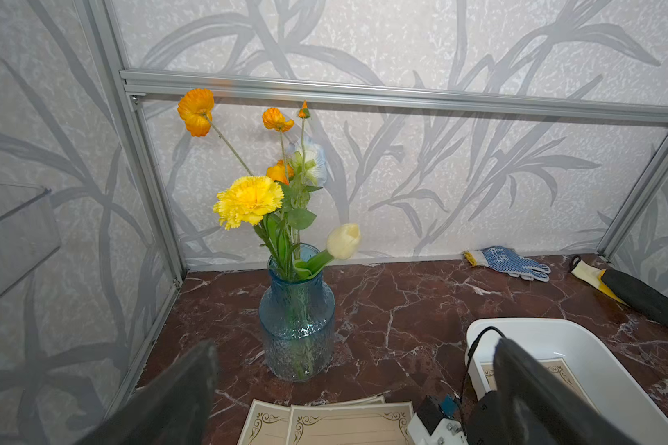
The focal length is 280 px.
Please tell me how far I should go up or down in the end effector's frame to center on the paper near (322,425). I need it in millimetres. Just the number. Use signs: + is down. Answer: 377
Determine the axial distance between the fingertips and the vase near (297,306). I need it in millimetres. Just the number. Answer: 228
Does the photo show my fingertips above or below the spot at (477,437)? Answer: above
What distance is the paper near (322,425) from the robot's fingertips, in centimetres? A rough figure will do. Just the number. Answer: 41
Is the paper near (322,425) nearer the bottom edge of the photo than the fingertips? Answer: yes
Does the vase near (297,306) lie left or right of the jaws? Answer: left
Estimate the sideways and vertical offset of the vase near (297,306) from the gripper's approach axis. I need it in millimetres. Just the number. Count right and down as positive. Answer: (-83, 223)
